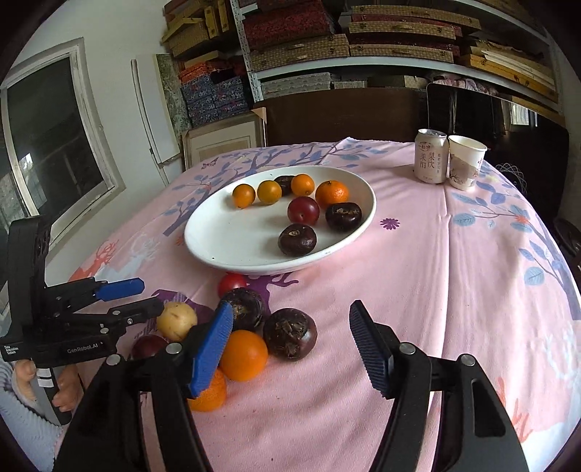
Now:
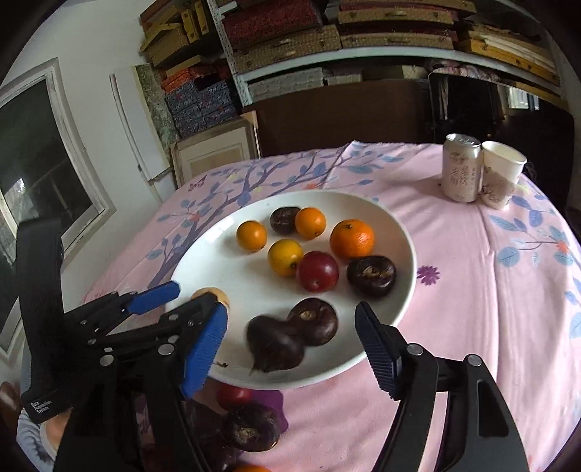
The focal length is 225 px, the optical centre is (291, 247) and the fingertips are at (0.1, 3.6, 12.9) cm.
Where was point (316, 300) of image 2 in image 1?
[300, 225]
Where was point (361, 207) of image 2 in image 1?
[341, 175]
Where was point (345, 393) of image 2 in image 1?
[317, 291]
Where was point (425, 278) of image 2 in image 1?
[387, 225]
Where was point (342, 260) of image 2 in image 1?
[322, 206]
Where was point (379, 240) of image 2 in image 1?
[351, 194]
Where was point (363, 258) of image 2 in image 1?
[337, 204]
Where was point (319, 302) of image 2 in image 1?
[302, 225]
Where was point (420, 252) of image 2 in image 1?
[386, 210]
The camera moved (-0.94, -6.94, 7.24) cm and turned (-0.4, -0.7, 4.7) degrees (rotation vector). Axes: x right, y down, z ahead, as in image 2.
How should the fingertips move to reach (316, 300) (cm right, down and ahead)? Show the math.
In image 1: (300, 225)
Lens distortion: small
With the camera's turn undone = (300, 225) rotated by (0.4, 0.7, -4.7) degrees = (301, 223)
Disparity in y = 223 - 300 = -77 px
Pixels from centre = 223 - 247 = -24 px
Depth = (focal length * move down - pixels from centre * move ahead) / disparity = (225 * (-6.94) - (-24) * 7.24) / (-77) = (-1561.5 - (-173.76)) / (-77) = -1387.74 / (-77) = 18.0 cm
Right of the camera = (x - centre x) * depth / focal length = (316 - 291) * 18.0 / 225 = 2.0 cm
Down from the camera = (y - centre y) * depth / focal length = (300 - 247) * 18.0 / 225 = 4.2 cm
Offset = (right, down, depth) - fingertips = (2.0, 4.2, 18.0) - (0.1, 3.6, 12.9) = (1.9, 0.6, 5.1) cm
Would closing now pinch that exact spot? no
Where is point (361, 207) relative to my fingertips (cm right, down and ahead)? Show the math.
In image 1: (341, 175)
Lens distortion: too large to triangulate
Depth ≈ 25.4 cm
Right of the camera ≈ 8.3 cm
Down from the camera ≈ -4.7 cm
Offset = (right, down, depth) - fingertips = (8.3, -4.7, 25.4) - (0.1, 3.6, 12.9) = (8.2, -8.3, 12.5) cm
Would closing now pinch that exact spot? no
